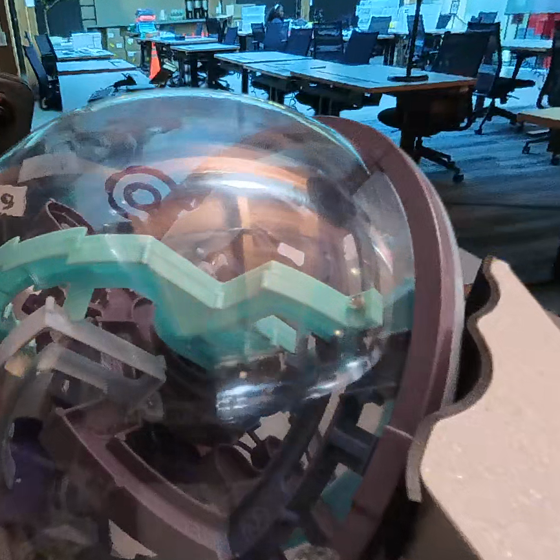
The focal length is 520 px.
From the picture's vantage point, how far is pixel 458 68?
4200 mm

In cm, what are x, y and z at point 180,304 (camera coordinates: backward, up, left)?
(-11.0, -0.5, 2.2)

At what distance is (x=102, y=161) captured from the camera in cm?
13.0

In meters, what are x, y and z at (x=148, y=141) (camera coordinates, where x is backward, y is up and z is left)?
(-0.133, 0.036, 0.036)

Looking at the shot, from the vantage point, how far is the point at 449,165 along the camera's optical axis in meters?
4.290

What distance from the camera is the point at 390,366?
0.111 meters

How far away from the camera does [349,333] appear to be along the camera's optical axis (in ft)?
0.371

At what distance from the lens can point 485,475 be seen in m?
0.076

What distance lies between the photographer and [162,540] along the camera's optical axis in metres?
0.103

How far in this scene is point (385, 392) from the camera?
109 millimetres

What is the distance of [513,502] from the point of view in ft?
0.241
